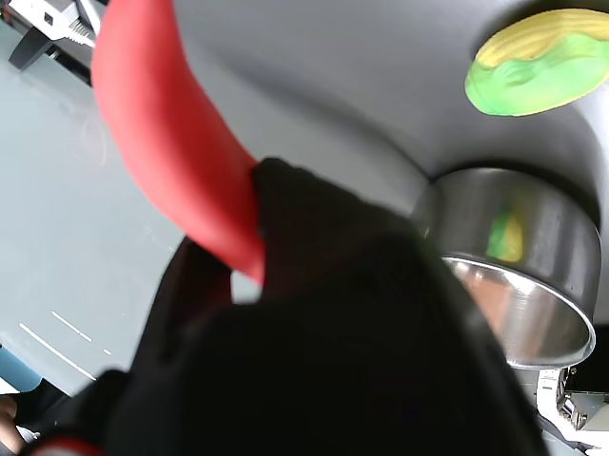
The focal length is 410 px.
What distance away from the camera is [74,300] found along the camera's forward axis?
44.4 centimetres

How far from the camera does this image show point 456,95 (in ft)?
0.842

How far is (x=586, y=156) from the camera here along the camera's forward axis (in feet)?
0.743

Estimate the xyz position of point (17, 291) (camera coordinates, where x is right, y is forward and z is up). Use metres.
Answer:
(-0.340, 0.400, -0.074)

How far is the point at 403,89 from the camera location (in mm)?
279

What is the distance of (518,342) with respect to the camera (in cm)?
36.6

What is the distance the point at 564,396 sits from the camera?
37.6 cm

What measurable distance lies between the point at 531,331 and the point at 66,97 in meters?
0.634

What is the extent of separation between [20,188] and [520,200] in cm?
53.1

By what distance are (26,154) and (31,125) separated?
4.1 cm

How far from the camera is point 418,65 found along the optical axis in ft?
0.827

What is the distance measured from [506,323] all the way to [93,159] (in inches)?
21.03

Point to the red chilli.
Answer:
[171,133]

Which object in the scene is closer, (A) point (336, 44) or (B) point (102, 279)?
(A) point (336, 44)

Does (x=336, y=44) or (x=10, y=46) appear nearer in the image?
(x=336, y=44)

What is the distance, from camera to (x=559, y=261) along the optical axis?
0.226m

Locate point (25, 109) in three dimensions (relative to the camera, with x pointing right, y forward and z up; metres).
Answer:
(-0.361, 0.426, 0.163)
